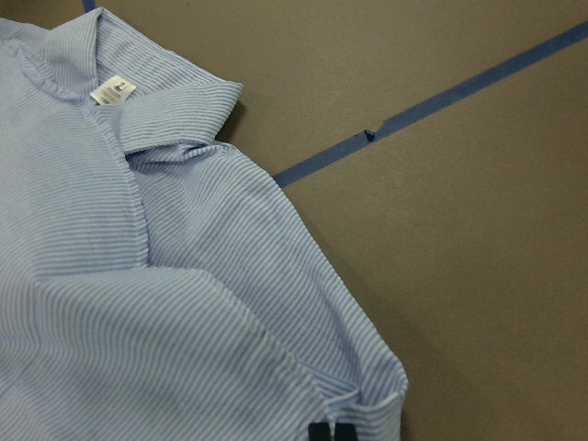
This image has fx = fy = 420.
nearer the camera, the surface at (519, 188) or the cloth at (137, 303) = The cloth at (137, 303).
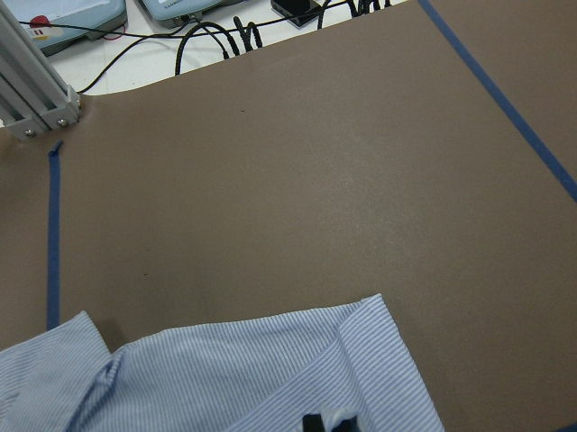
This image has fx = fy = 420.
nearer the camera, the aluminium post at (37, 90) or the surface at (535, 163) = The surface at (535, 163).
